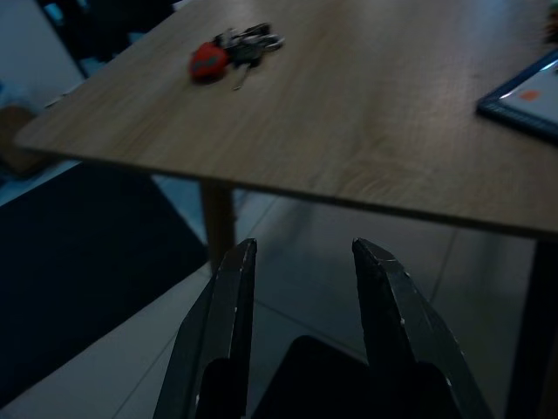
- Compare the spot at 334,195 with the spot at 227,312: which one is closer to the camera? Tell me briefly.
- The spot at 227,312 is the nearer one.
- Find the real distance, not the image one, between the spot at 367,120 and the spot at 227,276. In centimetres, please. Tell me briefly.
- Close to 18 centimetres.
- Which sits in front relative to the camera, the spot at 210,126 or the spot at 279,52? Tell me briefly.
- Closer: the spot at 210,126
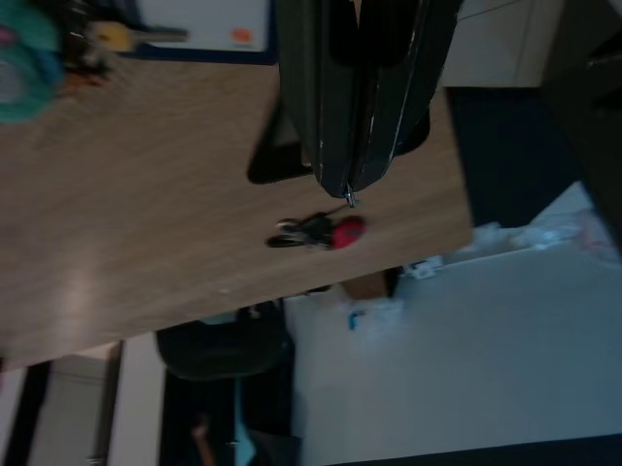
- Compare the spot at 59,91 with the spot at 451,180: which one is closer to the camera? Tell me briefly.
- The spot at 59,91 is the nearer one.
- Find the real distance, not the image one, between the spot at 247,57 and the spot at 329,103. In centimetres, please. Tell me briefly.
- Close to 19 centimetres.
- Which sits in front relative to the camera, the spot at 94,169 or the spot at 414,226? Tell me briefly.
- Closer: the spot at 94,169
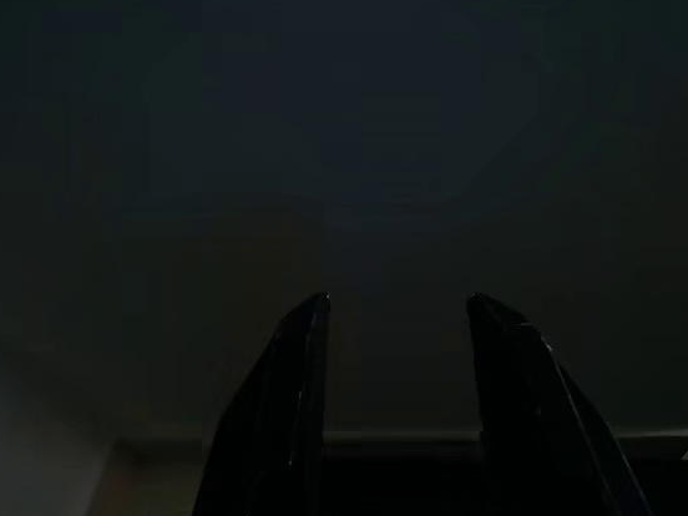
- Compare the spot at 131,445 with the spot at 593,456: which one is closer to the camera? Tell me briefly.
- The spot at 593,456 is the nearer one.
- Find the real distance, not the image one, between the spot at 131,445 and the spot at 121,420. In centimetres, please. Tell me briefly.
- Close to 7 centimetres.
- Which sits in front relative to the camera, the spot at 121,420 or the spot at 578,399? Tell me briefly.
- Closer: the spot at 578,399
